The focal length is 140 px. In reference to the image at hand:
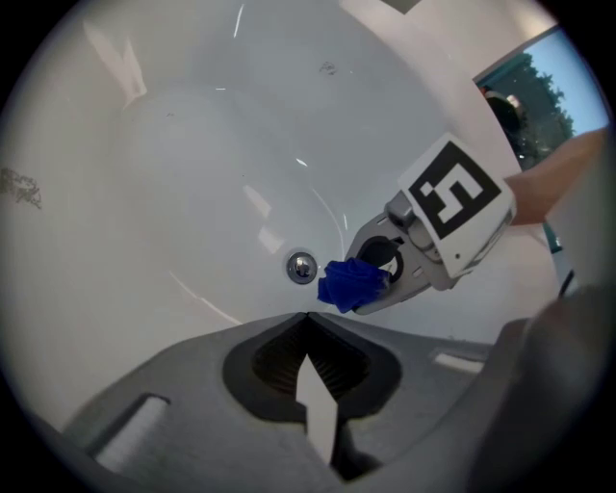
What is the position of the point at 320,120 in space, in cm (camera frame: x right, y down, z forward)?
(3.2, -30.2, 28.9)

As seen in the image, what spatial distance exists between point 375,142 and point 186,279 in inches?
19.46

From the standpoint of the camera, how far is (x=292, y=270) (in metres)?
0.30

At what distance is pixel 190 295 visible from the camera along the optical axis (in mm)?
223

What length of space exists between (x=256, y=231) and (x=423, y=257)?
10.82 inches

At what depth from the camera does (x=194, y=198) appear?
0.24 metres

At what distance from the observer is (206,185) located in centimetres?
25.6

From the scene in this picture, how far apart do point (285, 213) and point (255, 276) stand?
147mm

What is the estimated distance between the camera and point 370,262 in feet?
0.62

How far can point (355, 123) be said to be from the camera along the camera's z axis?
273 millimetres

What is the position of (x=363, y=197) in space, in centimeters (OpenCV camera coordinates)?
(13.1, -11.2, 32.4)

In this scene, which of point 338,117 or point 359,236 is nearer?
point 359,236

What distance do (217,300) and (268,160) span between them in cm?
32.0

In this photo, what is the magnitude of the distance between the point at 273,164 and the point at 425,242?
328 millimetres

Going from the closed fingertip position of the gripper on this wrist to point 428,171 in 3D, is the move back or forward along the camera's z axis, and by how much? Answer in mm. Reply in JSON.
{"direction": "back", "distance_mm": 25}

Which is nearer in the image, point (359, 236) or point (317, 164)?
point (359, 236)

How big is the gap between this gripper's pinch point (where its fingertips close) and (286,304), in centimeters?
18.8

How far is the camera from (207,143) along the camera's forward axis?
0.836 ft

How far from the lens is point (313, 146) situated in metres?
0.31

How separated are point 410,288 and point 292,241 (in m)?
0.23

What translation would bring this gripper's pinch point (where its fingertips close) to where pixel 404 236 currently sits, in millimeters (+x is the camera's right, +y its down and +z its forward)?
(89, -62, 20)

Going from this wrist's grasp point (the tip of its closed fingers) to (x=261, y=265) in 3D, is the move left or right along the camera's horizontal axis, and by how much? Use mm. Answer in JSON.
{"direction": "left", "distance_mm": 100}

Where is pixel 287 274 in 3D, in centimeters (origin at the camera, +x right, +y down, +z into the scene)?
(-4.2, 6.1, 29.1)

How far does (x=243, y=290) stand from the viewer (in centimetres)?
25.6

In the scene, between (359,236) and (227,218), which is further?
(227,218)
